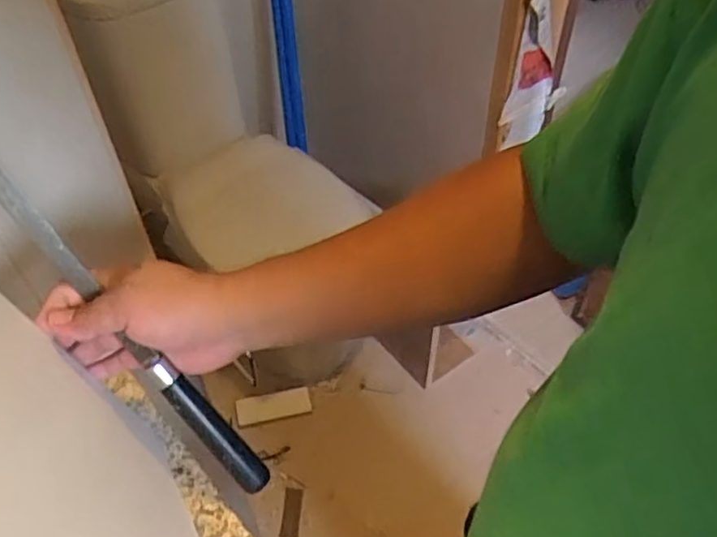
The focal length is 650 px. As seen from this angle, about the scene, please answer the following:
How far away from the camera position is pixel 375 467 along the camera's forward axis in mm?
1480

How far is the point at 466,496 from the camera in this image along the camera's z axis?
1448 millimetres

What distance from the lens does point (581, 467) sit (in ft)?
0.875

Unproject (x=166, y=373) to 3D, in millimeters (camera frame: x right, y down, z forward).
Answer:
(-136, 75, 450)

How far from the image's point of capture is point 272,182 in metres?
1.473

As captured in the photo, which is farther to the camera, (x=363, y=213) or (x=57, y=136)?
(x=363, y=213)

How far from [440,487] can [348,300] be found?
1.146 metres

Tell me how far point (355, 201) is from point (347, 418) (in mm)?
513

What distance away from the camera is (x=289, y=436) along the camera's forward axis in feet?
5.017

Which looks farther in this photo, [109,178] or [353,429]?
[353,429]

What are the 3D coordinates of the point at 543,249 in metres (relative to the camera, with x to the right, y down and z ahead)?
(0.120, -0.011, 0.433)

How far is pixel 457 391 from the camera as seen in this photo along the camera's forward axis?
1.548 metres

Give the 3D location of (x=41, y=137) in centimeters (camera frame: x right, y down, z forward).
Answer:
(-27.8, -11.3, 57.2)

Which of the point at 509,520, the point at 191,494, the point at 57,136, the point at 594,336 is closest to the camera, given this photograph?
the point at 594,336

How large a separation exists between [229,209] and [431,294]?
1.043 metres

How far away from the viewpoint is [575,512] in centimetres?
26.6

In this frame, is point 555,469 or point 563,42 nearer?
point 555,469

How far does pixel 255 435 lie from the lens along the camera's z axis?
4.962 feet

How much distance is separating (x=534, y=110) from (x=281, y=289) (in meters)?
1.076

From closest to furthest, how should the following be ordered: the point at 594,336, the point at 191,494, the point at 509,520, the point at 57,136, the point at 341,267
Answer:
the point at 594,336 → the point at 509,520 → the point at 341,267 → the point at 191,494 → the point at 57,136

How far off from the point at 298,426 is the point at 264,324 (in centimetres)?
115.9

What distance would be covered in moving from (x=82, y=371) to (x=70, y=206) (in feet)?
0.745

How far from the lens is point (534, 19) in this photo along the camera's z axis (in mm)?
1180
